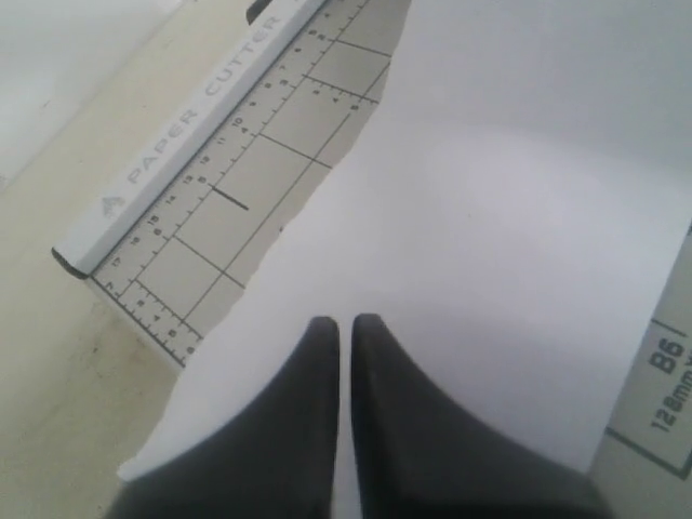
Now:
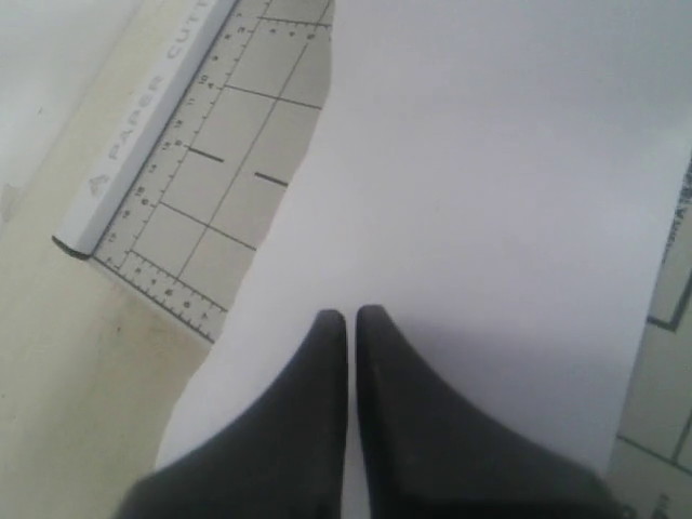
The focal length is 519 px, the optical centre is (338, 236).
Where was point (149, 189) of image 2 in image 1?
[164, 220]
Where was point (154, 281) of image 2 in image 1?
[157, 318]
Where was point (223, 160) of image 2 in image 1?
[248, 208]
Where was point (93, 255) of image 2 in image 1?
[92, 276]
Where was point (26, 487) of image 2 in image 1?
out of view
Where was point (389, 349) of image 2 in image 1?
on the gripper
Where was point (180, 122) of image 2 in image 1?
[206, 159]
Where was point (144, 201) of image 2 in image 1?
[156, 231]
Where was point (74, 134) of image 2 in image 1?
[76, 135]
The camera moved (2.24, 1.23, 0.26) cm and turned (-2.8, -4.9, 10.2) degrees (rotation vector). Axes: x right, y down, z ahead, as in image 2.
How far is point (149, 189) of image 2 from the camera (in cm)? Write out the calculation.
Match in image 1: (164, 220)
Lens distortion: small
Without the rotation = (164, 220) rotated by (2.8, 4.9, -10.2) degrees = (209, 222)
Shift in x = 209 - 149 = 60 px
Pixels from centre = 209 - 338 = -129 px
Depth = (focal length * move right - pixels from centre * move ahead) / shift = (519 * 2.24 - (-129) * 0.26) / 60 = (1162.56 - (-33.54)) / 60 = 1196.1 / 60 = 19.9 cm
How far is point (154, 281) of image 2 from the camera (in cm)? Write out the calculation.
Match in image 1: (157, 318)
Lens distortion: small
Without the rotation = (157, 318) rotated by (2.8, 4.9, -10.2) degrees = (221, 316)
Shift in x = 221 - 154 = 67 px
Pixels from centre = 221 - 338 = -117 px
Depth = (focal length * move right - pixels from centre * move ahead) / shift = (519 * 2.24 - (-117) * 0.26) / 67 = (1162.56 - (-30.42)) / 67 = 1192.98 / 67 = 17.8 cm
